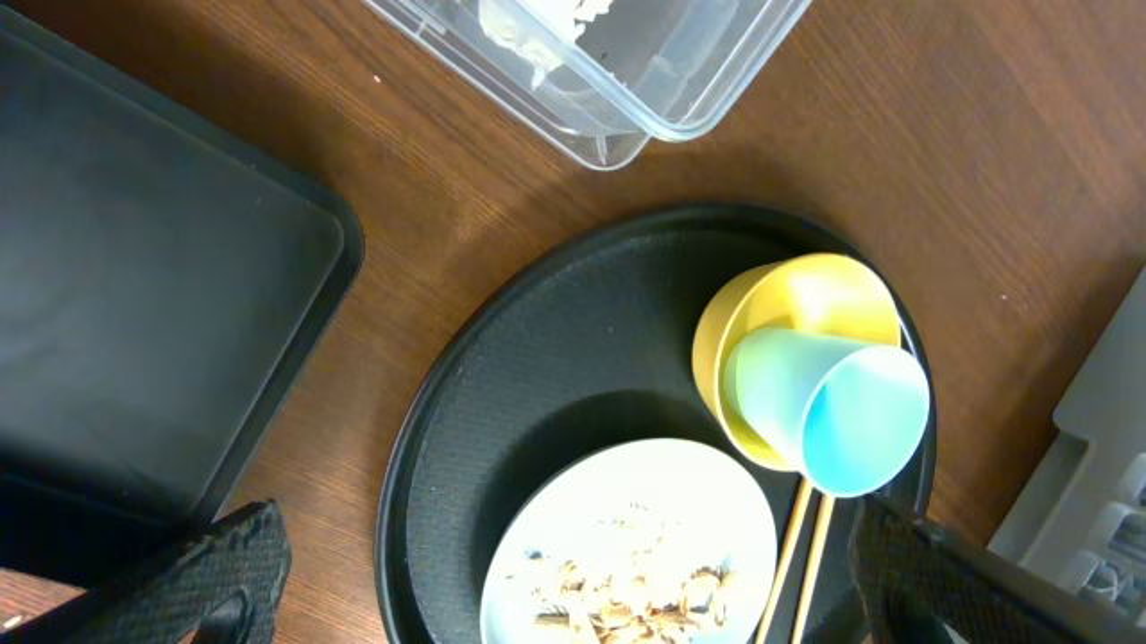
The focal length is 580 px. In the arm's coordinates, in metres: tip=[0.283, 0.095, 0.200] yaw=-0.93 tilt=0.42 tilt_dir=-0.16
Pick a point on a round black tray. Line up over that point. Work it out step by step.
Round black tray: pixel (559, 381)
Spot straight below the gripper: (444, 322)
Gap right in the picture ≈ 0.061 m
Gap up in the picture ≈ -0.035 m
Picture right, in the arm's axes = (cos(yaw), sin(yaw)) = (cos(-0.93), sin(-0.93)) = (0.598, -0.802)
Picture up, in the arm's axes = (-sin(yaw), cos(yaw)) = (0.802, 0.598)
Move = gap right × picture right + gap up × picture up = 0.061 × (0.598, -0.802) + (-0.035) × (0.802, 0.598) = (0.008, -0.070) m
New position = tip + move = (0.283, 0.095) + (0.008, -0.070) = (0.291, 0.025) m
Distance to move = √(0.008² + (-0.070)²) = 0.070 m
Lined up before the move (within 0.02 m)? 0.070 ≥ 0.02, so no
